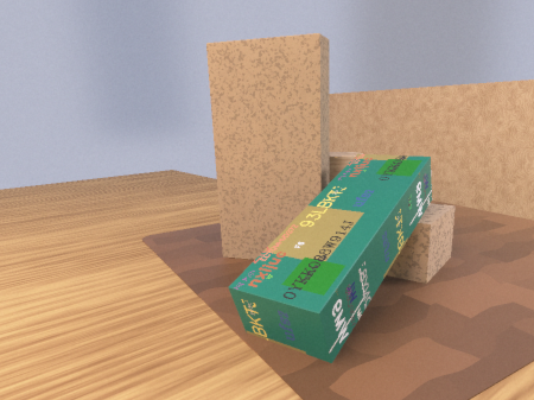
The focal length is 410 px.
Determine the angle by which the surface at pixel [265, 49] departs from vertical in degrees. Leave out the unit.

0

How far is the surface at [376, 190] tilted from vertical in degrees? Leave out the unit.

70

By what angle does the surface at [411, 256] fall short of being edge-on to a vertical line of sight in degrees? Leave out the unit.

0

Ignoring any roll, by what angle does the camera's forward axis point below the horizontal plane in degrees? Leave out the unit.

12

